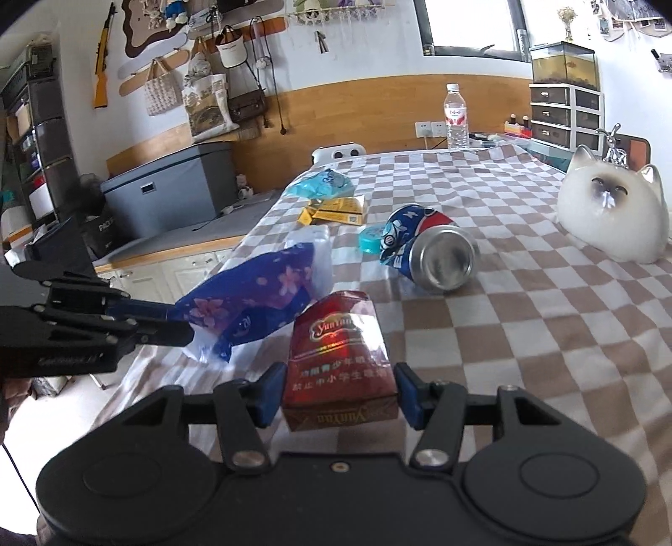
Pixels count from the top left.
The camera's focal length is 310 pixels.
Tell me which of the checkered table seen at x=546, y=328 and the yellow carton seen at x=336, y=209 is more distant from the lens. the yellow carton
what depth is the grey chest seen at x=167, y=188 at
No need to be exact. 52 inches
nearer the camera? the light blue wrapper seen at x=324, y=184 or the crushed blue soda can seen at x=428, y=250 the crushed blue soda can
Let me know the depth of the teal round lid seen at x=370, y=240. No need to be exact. 14 inches
